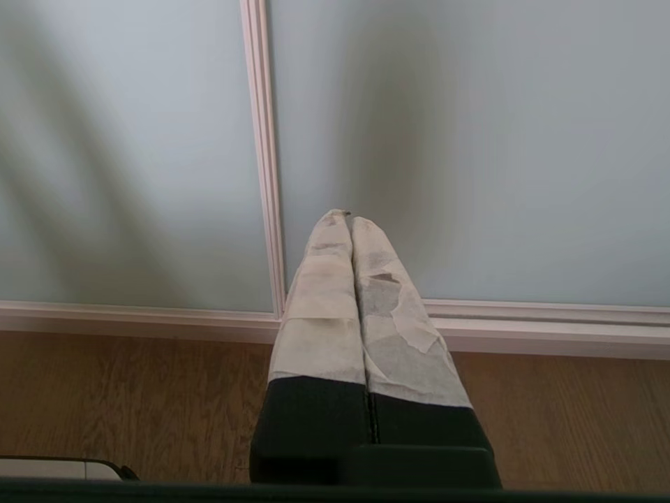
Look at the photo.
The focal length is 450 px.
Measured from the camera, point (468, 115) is 46.9 centimeters away.
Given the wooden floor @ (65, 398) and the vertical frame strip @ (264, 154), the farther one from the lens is the wooden floor.
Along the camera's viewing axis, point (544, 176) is 54.0 centimeters out.
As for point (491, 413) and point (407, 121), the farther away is point (491, 413).
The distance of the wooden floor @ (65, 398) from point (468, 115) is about 77.3 centimeters.
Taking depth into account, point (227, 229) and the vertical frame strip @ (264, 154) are 14.9 centimeters apart.
